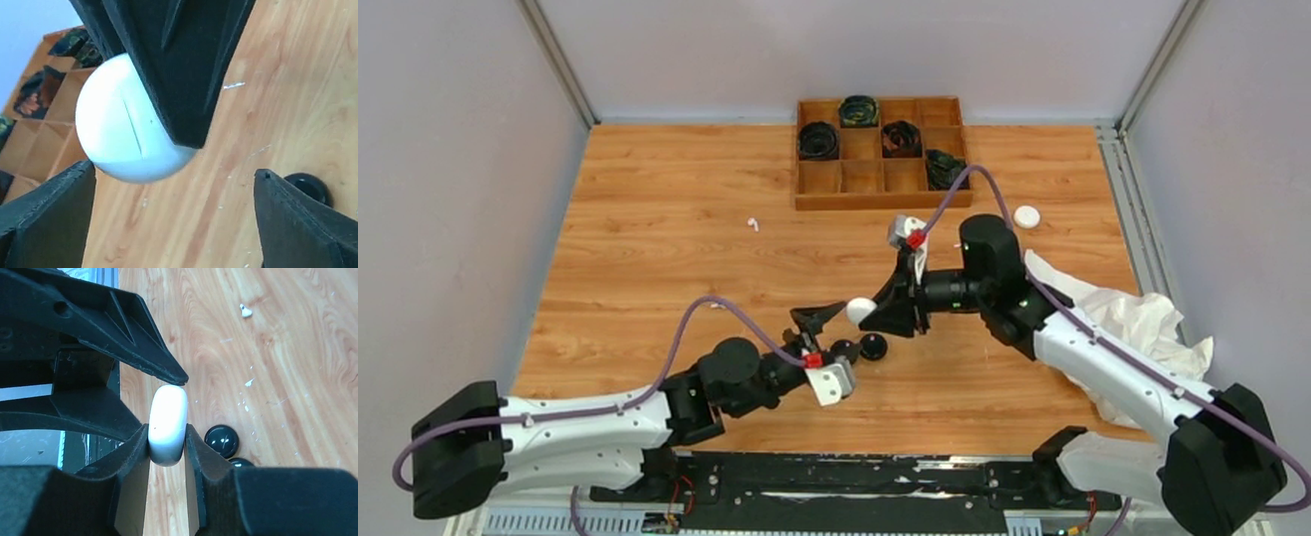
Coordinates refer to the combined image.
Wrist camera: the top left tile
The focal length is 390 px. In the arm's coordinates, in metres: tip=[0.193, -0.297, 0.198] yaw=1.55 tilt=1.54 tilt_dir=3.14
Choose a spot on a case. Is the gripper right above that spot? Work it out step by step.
Case: at (128, 131)
Spot straight below the gripper: (172, 172)
Error right in the picture ≈ 0.002 m
Error up in the picture ≈ 0.004 m
Picture right, in the arm's axes = (cos(yaw), sin(yaw)) = (cos(1.55), sin(1.55)) = (0.021, 1.000)
Picture up, in the arm's axes = (-sin(yaw), cos(yaw)) = (-1.000, 0.021)
Move = error right · picture right + error up · picture up = 0.002 · (0.021, 1.000) + 0.004 · (-1.000, 0.021) = (-0.004, 0.002) m
New position = tip + move = (0.193, -0.297) + (-0.004, 0.002) = (0.189, -0.295) m
Distance to move = √((-0.004)² + 0.002²) = 0.004 m
Lined up (within 0.02 m)? 0.004 < 0.02, so yes
